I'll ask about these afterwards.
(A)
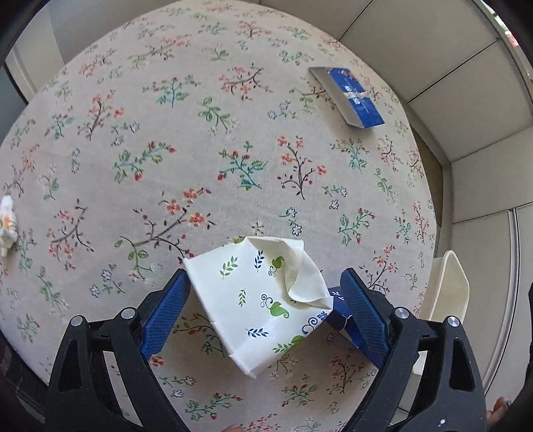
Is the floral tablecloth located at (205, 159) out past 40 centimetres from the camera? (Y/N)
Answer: N
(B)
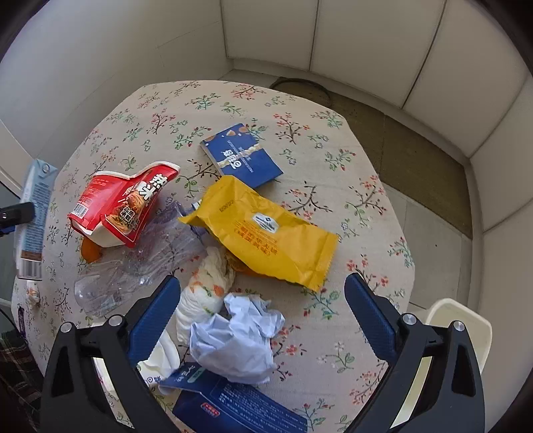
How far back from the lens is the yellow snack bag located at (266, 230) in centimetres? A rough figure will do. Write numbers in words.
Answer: eighteen centimetres
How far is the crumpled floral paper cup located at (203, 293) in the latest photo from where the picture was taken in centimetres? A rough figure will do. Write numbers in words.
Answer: sixteen centimetres
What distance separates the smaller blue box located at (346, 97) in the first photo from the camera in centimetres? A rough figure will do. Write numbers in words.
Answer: nineteen centimetres
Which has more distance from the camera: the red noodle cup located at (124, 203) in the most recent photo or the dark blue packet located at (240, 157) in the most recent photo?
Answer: the dark blue packet
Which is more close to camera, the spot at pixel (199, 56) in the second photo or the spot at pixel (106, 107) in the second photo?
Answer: the spot at pixel (106, 107) in the second photo
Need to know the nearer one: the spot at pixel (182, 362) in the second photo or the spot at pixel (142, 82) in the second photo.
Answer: the spot at pixel (182, 362) in the second photo
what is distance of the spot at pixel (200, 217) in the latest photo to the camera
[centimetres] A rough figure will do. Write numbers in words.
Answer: fifteen centimetres
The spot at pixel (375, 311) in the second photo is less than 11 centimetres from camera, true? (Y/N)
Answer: Y
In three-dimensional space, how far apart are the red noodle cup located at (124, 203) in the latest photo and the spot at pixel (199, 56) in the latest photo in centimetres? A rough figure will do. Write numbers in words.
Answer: eighty-one centimetres
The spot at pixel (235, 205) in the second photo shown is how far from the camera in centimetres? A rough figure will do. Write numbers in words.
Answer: eighteen centimetres
